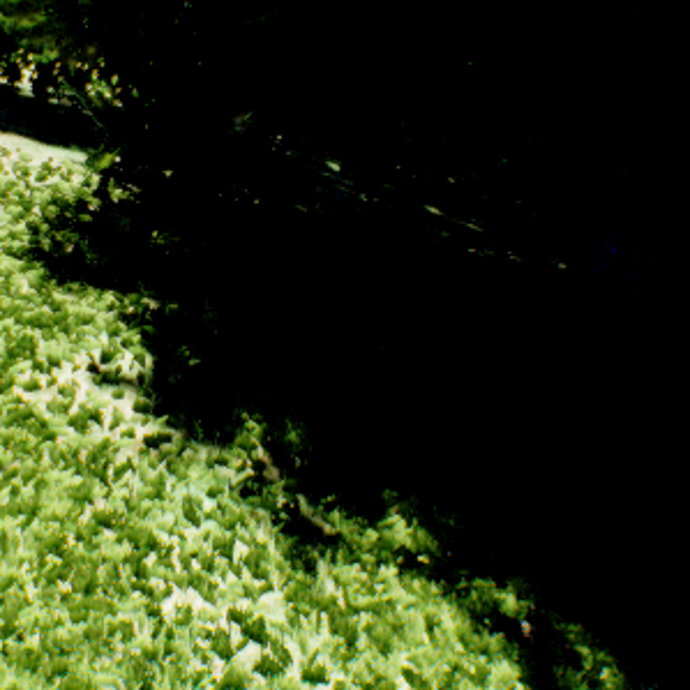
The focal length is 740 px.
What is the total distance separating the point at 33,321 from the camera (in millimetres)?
4308

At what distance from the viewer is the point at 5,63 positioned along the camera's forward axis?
7.67 metres

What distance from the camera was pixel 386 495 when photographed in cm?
407

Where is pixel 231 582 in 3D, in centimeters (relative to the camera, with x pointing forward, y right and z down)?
(328, -50, 96)

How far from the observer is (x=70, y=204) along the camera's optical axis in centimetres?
586

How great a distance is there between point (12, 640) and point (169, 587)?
0.65 meters

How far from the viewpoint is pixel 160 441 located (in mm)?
3882

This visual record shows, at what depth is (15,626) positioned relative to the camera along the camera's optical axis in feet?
8.97

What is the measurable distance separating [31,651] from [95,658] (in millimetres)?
230

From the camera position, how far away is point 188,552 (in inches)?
129

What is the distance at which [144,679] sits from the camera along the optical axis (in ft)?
9.08

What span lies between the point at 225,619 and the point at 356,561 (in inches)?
28.8

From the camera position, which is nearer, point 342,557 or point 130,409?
point 342,557

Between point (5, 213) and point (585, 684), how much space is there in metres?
4.69

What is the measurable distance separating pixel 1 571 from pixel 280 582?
1140mm

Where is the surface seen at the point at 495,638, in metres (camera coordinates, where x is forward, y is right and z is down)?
(3.53, 0.57, 1.16)

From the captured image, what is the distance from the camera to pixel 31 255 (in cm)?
487

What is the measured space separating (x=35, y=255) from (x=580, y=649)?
12.9 feet

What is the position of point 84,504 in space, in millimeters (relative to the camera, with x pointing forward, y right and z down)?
(3301, -1163, 691)
